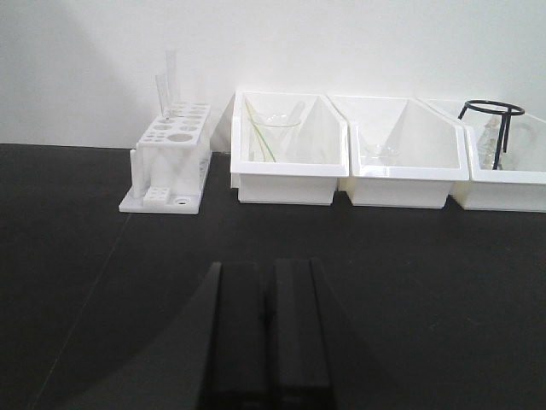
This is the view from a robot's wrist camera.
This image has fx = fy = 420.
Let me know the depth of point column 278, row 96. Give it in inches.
The depth is 28.8 in.
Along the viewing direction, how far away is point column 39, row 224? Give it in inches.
It's 20.0 in away.
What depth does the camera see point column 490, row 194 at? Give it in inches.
It's roughly 23.0 in from the lens.
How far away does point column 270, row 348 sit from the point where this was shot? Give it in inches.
Estimated at 3.2 in.
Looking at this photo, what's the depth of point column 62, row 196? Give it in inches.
Approximately 22.8 in.
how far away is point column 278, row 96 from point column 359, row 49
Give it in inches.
Looks like 6.2 in.
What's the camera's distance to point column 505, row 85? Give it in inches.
Its depth is about 29.4 in.
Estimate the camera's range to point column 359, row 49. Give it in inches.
Estimated at 28.0 in.
